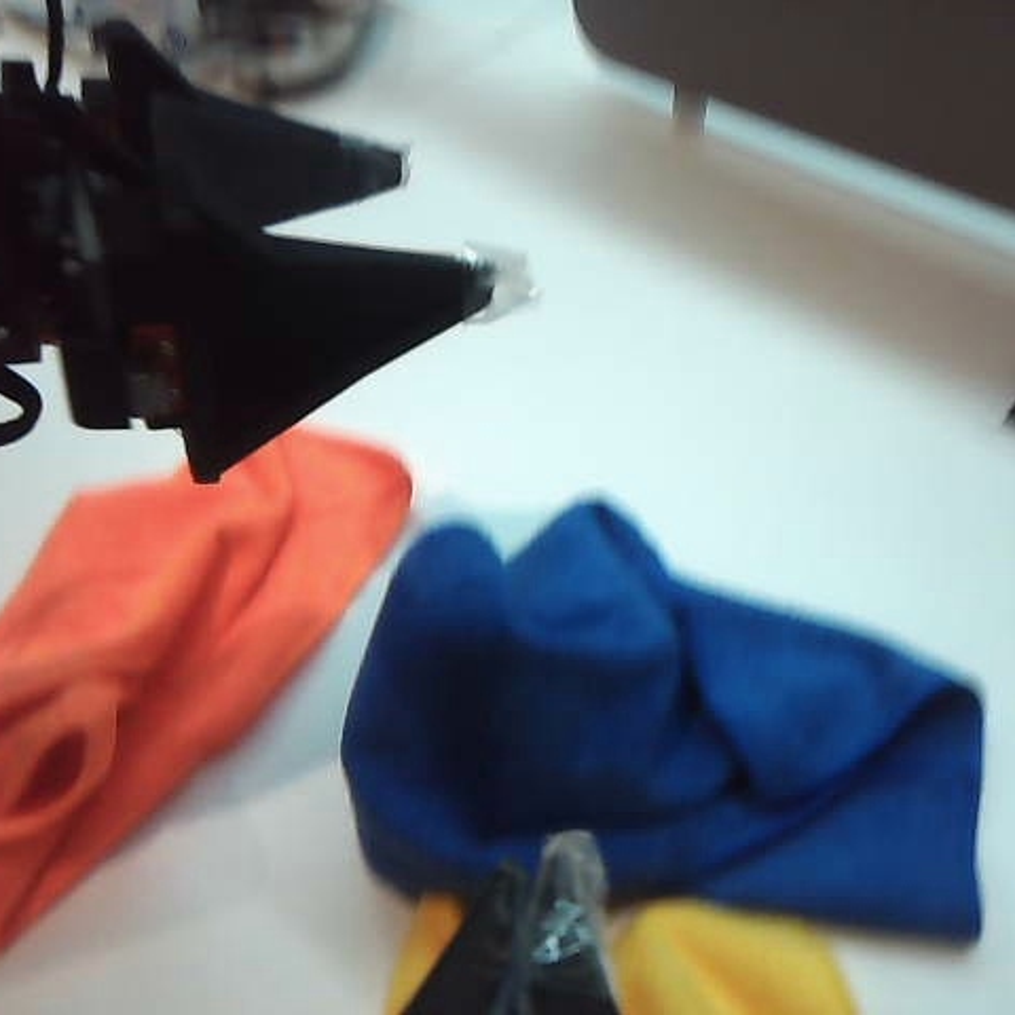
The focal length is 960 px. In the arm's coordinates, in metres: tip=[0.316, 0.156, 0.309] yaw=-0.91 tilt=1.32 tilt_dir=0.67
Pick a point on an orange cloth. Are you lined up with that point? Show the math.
Orange cloth: pixel (174, 597)
Going straight down, the gripper lands: below the picture
Gap right in the picture ≈ -0.199 m
Gap up in the picture ≈ 0.215 m
Picture right, in the arm's axes = (cos(yaw), sin(yaw)) = (cos(-0.91), sin(-0.91)) = (0.614, -0.790)
Picture up, in the arm's axes = (-sin(yaw), cos(yaw)) = (0.790, 0.614)
Move = gap right · picture right + gap up · picture up = -0.199 · (0.614, -0.790) + 0.215 · (0.790, 0.614) = (0.048, 0.289) m
Goal = tip + move = (0.316, 0.156) + (0.048, 0.289) = (0.364, 0.445) m
Distance to move = √(0.048² + 0.289²) = 0.293 m
Lined up (within 0.02 m)? 0.293 ≥ 0.02, so no
